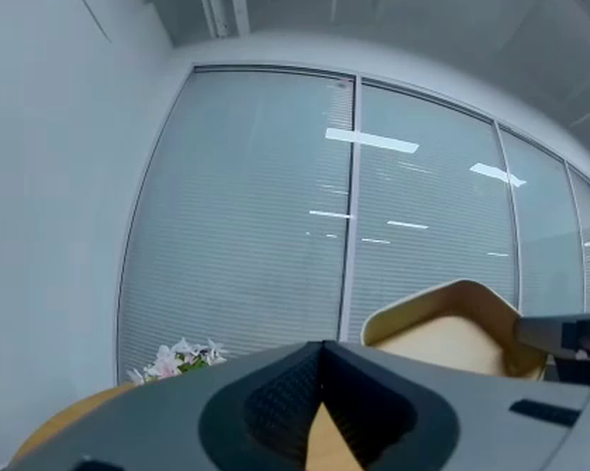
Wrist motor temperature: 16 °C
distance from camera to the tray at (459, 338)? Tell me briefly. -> Around 15.8cm.
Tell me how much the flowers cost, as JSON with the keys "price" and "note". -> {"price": null, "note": "The price can't be told from the photo."}
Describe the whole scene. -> A wide-angle view from a gripper looks across a room towards large glass panels with closed horizontal blinds, which reflect the ceiling lights. A tan, tray-like container is on the right, and pale pink and white flowers are at the lower left. The wall on the left is plain and pale, and the dark and grey parts of the gripper fill the bottom of the view.
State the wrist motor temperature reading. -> 16 °C
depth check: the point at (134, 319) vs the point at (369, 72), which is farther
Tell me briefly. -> Farther: the point at (369, 72)
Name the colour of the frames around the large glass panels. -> Light grey or white.
